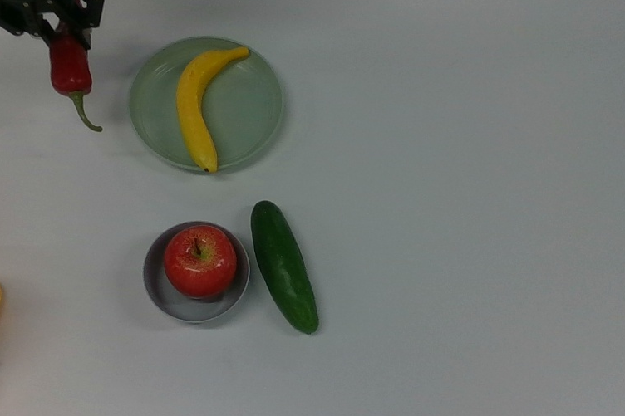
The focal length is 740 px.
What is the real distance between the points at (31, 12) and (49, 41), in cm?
6.7
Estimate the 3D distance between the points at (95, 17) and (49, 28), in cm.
8.0
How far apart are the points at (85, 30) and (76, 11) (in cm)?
2.3
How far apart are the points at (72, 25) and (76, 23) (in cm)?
0.5
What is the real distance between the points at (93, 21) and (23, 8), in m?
0.075
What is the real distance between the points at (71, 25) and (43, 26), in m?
0.041
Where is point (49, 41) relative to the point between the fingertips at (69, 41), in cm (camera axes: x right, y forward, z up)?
-1.8, -1.9, -0.3
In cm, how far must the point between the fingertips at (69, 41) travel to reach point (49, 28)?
2.7
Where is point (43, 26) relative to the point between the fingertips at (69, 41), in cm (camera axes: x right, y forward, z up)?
-2.0, -3.3, 1.1
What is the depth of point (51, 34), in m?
0.855
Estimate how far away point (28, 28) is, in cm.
82.3
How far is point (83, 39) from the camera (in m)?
0.842
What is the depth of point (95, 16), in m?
0.800
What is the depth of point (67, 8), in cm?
79.8
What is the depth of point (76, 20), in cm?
80.5
